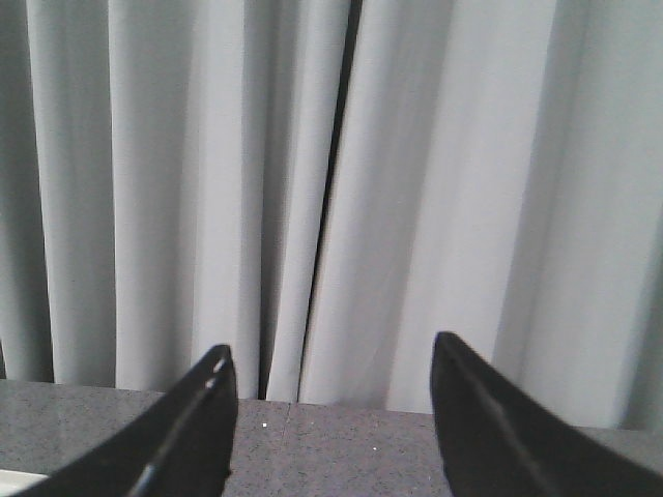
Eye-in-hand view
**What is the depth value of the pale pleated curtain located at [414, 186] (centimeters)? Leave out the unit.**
63.3

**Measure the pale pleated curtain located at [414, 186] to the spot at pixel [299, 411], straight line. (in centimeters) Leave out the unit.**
31.6

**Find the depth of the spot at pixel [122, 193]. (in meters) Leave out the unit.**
0.605

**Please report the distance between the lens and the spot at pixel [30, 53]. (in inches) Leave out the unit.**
22.6

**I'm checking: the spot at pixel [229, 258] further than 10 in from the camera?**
Yes.

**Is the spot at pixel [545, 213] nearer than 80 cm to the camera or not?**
Yes.

